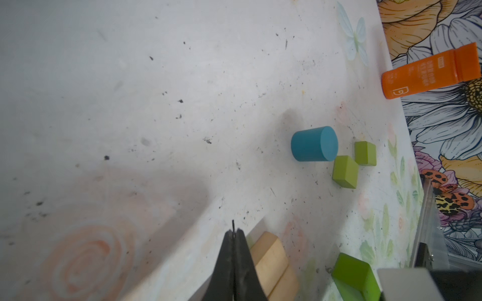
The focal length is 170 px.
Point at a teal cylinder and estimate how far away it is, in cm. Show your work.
Location: (313, 142)
Endpoints: (291, 144), (337, 143)
Size in the image = √((337 - 291)² + (144 - 143)²) = 46 px
Physical size ≈ 4.1 cm
Depth = focal length × physical size / size in the image = 170 × 4.1 / 46 = 15.2 cm
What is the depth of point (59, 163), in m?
0.079
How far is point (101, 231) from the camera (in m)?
0.085
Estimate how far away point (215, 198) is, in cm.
12.0
